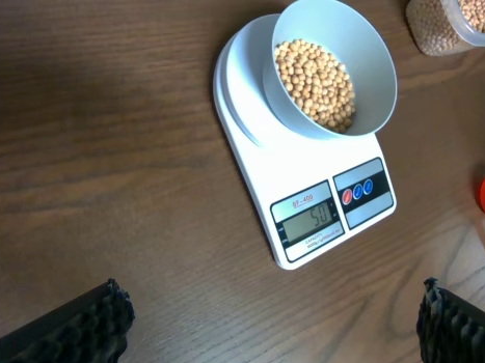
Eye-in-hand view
Looking at this frame, how far are the fingertips from the bowl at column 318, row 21?
10.7 in
is the display left of the jaws
Answer yes or no.
no
Looking at this photo, what's the depth of the display?
12.3 in
